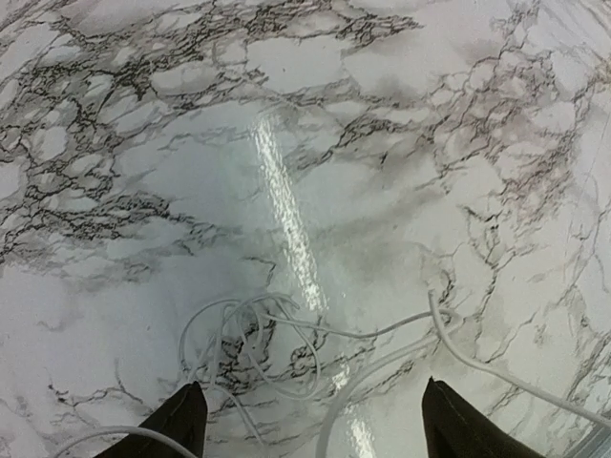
- point (x=491, y=181) camera range: 18.4 centimetres
- point (x=576, y=100) camera range: 21.1 centimetres
- point (x=327, y=271) camera range: 16.4 centimetres
- point (x=155, y=313) camera range: 14.9 centimetres
- point (x=231, y=205) camera range: 15.9 centimetres
- point (x=412, y=122) camera range: 17.8 centimetres
- point (x=184, y=361) observed depth: 14.9 centimetres
- point (x=327, y=271)–point (x=491, y=181) distance: 12.1 centimetres
